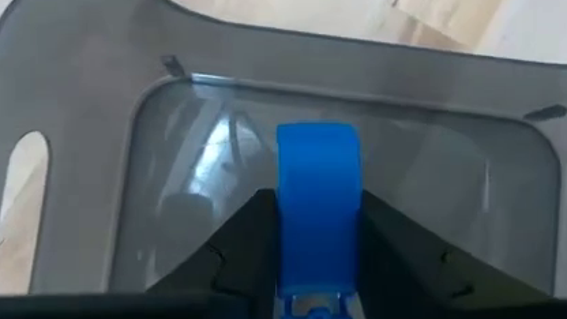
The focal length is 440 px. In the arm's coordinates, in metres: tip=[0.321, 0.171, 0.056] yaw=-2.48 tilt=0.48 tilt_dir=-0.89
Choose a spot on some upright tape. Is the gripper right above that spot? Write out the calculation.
Upright tape: pixel (318, 209)
Going straight down, the gripper lands at: (319, 208)
Error right in the picture ≈ -0.001 m
Error up in the picture ≈ 0.000 m
Picture right, in the arm's axes = (cos(yaw), sin(yaw)) = (cos(-2.48), sin(-2.48)) = (-0.789, -0.614)
Picture up, in the arm's axes = (-sin(yaw), cos(yaw)) = (0.614, -0.789)
Move = error right * picture right + error up * picture up = -0.001 * (-0.789, -0.614) + 0.000 * (0.614, -0.789) = (0.001, 0.001) m
New position = tip + move = (0.321, 0.171) + (0.001, 0.001) = (0.322, 0.172) m
Length of the move = sqrt(0.001^2 + 0.001^2) = 0.001 m
Lined up (within 0.02 m)? 0.001 < 0.02, so yes
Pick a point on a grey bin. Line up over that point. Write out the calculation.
Grey bin: pixel (64, 86)
Going straight down, the gripper lands at: (319, 208)
Error right in the picture ≈ -0.067 m
Error up in the picture ≈ 0.032 m
Picture right, in the arm's axes = (cos(yaw), sin(yaw)) = (cos(-2.48), sin(-2.48)) = (-0.789, -0.614)
Picture up, in the arm's axes = (-sin(yaw), cos(yaw)) = (0.614, -0.789)
Move = error right * picture right + error up * picture up = -0.067 * (-0.789, -0.614) + 0.032 * (0.614, -0.789) = (0.073, 0.016) m
New position = tip + move = (0.321, 0.171) + (0.073, 0.016) = (0.394, 0.187) m
Length of the move = sqrt(0.073^2 + 0.016^2) = 0.075 m
Lined up to begin with (within 0.02 m)? 0.075 >= 0.02, so no
